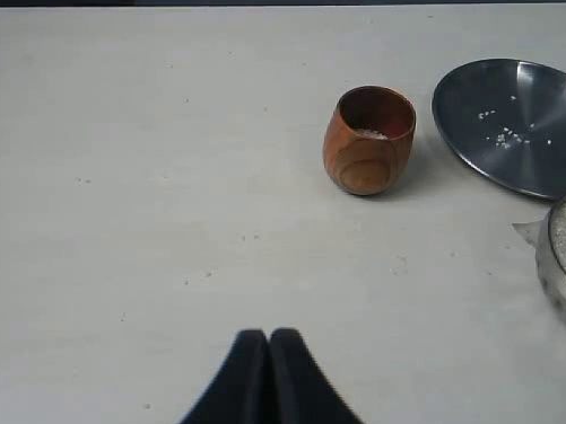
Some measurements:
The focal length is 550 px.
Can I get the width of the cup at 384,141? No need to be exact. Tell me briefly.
A grasp on the cup at 384,141 requires a jaw opening of about 7 cm.
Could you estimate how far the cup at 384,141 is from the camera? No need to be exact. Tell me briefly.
The cup at 384,141 appears at a camera distance of 44 cm.
